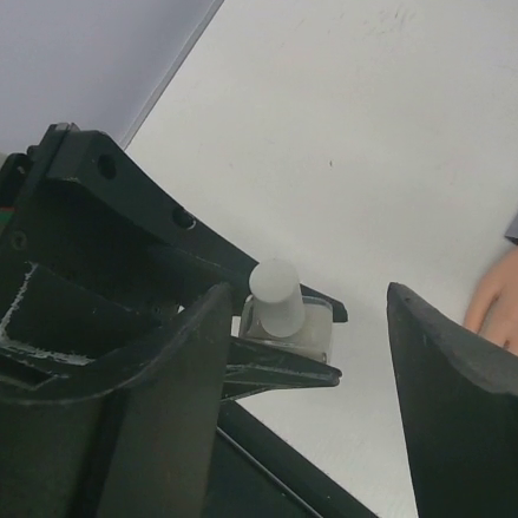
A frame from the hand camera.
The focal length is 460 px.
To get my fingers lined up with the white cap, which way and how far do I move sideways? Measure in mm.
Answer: left by 11
